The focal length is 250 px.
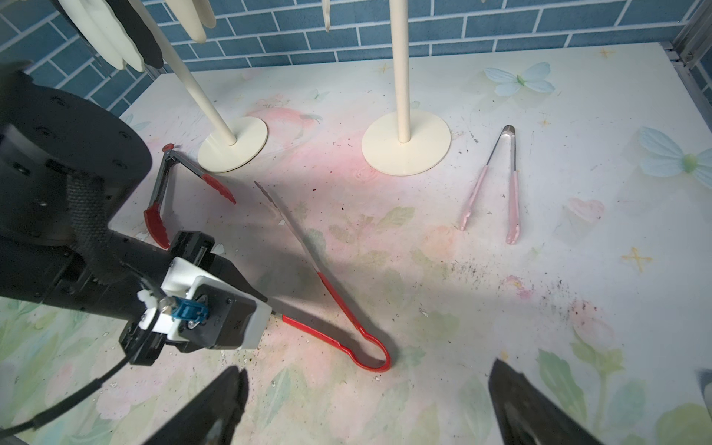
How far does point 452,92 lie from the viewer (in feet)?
1.472

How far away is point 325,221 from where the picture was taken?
1.177 ft

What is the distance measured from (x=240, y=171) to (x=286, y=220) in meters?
0.151

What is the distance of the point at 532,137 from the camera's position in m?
0.368

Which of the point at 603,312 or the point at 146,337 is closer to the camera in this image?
the point at 146,337

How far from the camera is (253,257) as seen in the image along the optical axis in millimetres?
349

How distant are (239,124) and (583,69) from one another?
624mm

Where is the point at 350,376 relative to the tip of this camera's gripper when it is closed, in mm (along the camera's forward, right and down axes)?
(162, -9, 90)

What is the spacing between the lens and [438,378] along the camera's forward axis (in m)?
0.244

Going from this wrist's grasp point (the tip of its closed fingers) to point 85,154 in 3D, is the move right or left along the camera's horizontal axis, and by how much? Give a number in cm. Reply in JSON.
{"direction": "left", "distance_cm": 14.3}

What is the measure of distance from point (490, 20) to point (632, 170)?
351mm

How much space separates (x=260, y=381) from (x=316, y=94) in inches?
19.14

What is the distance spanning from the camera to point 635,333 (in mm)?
235

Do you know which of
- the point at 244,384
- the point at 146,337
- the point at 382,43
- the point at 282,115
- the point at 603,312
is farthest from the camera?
the point at 382,43

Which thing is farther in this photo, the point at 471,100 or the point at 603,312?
the point at 471,100

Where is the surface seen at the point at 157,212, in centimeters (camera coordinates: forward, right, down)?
(40.5, -32.8, -2.7)

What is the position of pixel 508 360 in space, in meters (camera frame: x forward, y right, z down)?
(0.242, 0.145, 0.117)

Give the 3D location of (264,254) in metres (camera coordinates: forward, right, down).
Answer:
(0.348, -0.132, 0.031)

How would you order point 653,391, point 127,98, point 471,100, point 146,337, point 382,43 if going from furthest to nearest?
point 127,98 → point 382,43 → point 471,100 → point 653,391 → point 146,337

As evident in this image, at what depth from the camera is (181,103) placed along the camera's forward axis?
60.1 cm

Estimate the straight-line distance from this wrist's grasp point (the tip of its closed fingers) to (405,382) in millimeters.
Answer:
182

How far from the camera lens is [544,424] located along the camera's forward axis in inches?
2.55

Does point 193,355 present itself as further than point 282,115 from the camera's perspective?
No

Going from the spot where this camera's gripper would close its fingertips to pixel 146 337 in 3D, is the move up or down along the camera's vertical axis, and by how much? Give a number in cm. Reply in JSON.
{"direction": "down", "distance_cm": 2.1}

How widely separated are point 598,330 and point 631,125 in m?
0.292

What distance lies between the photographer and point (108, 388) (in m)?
0.296

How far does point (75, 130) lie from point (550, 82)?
1.885 ft
